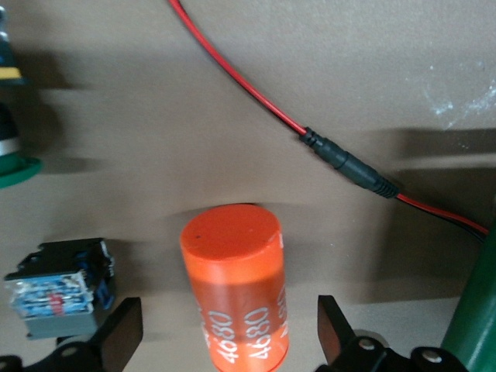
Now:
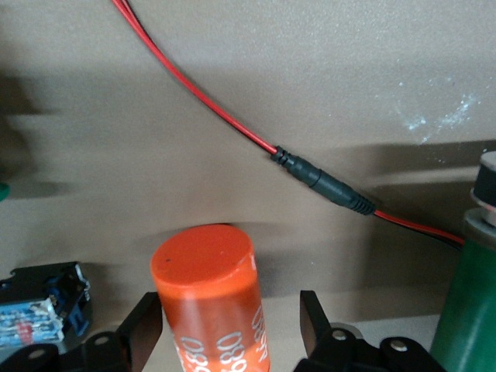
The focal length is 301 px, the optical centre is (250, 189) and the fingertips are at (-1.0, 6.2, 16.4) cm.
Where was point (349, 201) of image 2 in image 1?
[374, 184]
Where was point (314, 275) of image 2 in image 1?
[332, 257]
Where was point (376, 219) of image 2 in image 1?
[397, 203]
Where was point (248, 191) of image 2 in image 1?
[275, 172]
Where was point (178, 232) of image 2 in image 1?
[206, 211]
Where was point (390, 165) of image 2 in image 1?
[415, 149]
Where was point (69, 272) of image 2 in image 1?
[96, 247]
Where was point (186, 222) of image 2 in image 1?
[213, 201]
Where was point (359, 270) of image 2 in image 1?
[376, 253]
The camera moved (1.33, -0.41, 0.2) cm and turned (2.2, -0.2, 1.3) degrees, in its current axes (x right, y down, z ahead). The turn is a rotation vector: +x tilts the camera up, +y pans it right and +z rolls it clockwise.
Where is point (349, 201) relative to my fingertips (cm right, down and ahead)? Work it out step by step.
Same point in image 1: (374, 184)
Lens distortion: small
With the camera's turn undone = (374, 184) rotated by (-2.2, 0.2, -1.3) degrees = (375, 193)
Parallax in x = 375 − 349 = 26 px
Pixels from centre = 375 − 250 = 125 px
Depth = (focal length × move right − pixels from centre × move ahead) / parallax = (301 × 1.33 − 125 × 0.2) / 26 = (400.33 − 25) / 26 = 375.33 / 26 = 14.4 cm
Right of the camera = (x − centre x) × depth / focal length = (349 − 250) × 14.4 / 301 = 4.7 cm
Down from the camera = (y − centre y) × depth / focal length = (201 − 189) × 14.4 / 301 = 0.6 cm
Offset = (right, down, depth) − fingertips = (4.7, 0.6, 14.4) − (-1.0, 6.2, 16.4) = (5.7, -5.6, -2.0) cm
Between the fingers? no
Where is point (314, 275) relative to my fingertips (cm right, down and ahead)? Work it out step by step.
Same point in image 1: (332, 257)
Lens distortion: small
With the camera's turn undone = (332, 257) rotated by (-2.2, 0.2, -1.3) degrees = (336, 267)
Parallax in x = 336 − 314 = 22 px
Pixels from centre = 336 − 250 = 86 px
Depth = (focal length × move right − pixels from centre × move ahead) / parallax = (301 × 1.33 − 86 × 0.2) / 22 = (400.33 − 17.2) / 22 = 383.13 / 22 = 17.4 cm
Right of the camera = (x − centre x) × depth / focal length = (314 − 250) × 17.4 / 301 = 3.7 cm
Down from the camera = (y − centre y) × depth / focal length = (275 − 189) × 17.4 / 301 = 5.0 cm
Offset = (right, down, depth) − fingertips = (3.7, 5.0, 17.4) − (-1.0, 6.2, 16.4) = (4.7, -1.2, 1.0) cm
Between the fingers? maybe
